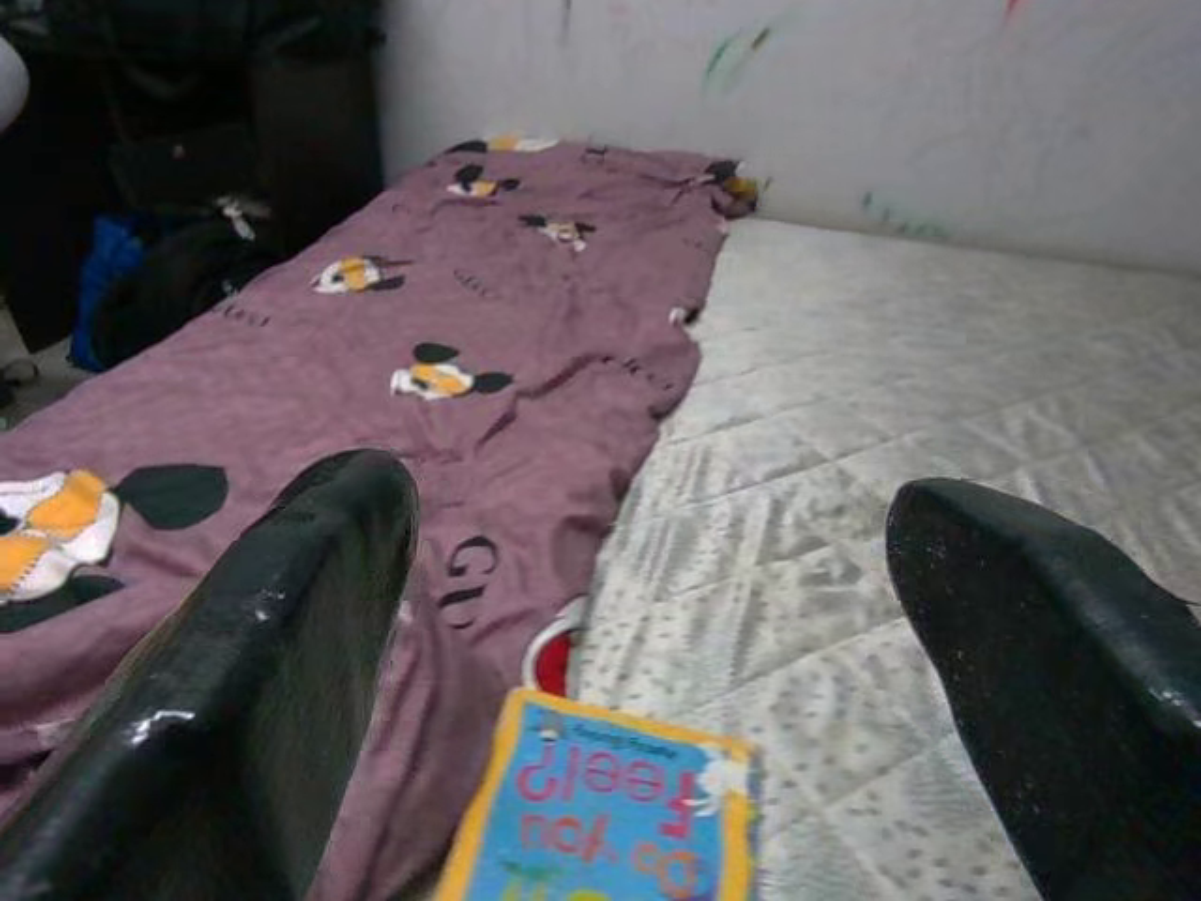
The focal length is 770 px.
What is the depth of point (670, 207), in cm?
129.6
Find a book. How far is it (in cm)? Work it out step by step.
Pixel: (605, 813)
Edges: (477, 794), (749, 794)
Size in pixels = 749 - 477 = 272 px
Actual size ≈ 16.1 cm
Distance from the camera = focal length · actual size / size in pixels = 770 · 16.1 / 272 = 45.6 cm
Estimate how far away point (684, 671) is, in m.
0.541
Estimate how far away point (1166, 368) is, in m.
0.975
